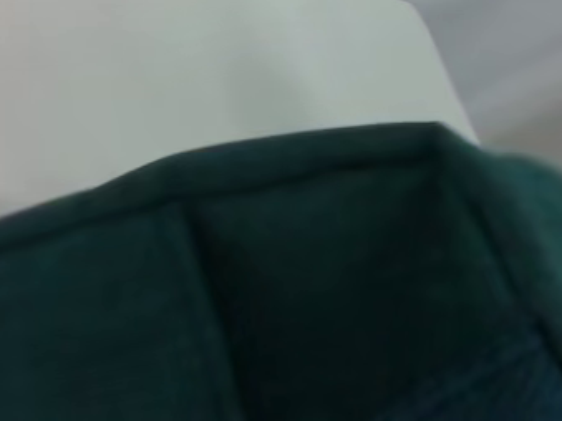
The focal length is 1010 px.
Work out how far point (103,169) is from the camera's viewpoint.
It's about 16.8 inches away.
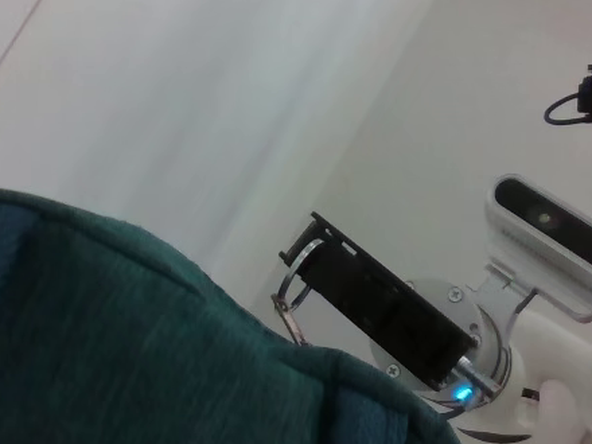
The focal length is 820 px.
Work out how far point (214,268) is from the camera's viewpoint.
It's about 52.5 inches away.
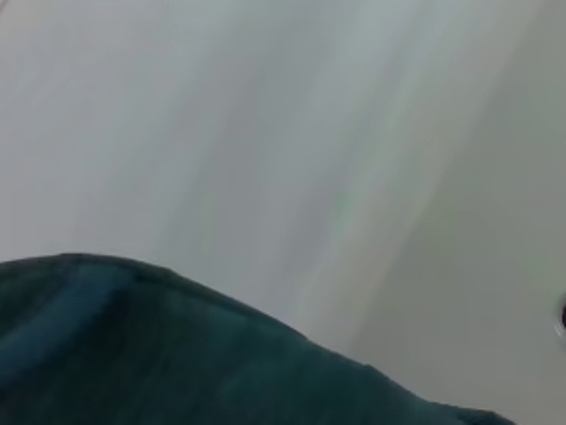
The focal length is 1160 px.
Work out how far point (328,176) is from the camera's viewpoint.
It's about 48.7 inches away.
